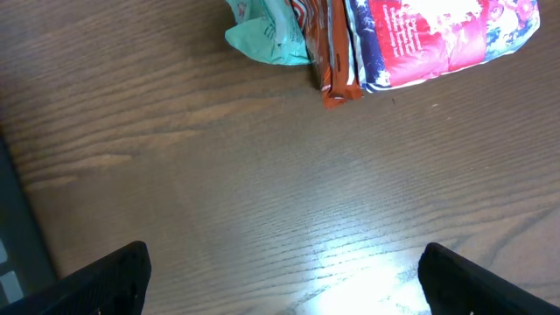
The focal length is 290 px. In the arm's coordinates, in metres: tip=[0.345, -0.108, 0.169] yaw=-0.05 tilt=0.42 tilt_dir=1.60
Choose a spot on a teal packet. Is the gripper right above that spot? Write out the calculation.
Teal packet: at (265, 36)
Going straight down, the gripper lands at: (287, 186)
Offset right in the picture ~ -0.018 m
Offset up in the picture ~ 0.123 m
Picture right, in the arm's axes = (cos(yaw), sin(yaw)) = (cos(-0.05), sin(-0.05)) = (0.999, -0.050)
Picture up, in the arm's axes = (-sin(yaw), cos(yaw)) = (0.050, 0.999)
Move = offset right * picture right + offset up * picture up = -0.018 * (0.999, -0.050) + 0.123 * (0.050, 0.999) = (-0.012, 0.124) m
New position = tip + move = (0.345, -0.108) + (-0.012, 0.124) = (0.333, 0.016) m
Length of the move = sqrt((-0.012)**2 + 0.124**2) = 0.125 m
Lined up (within 0.02 m)? 0.125 >= 0.02, so no
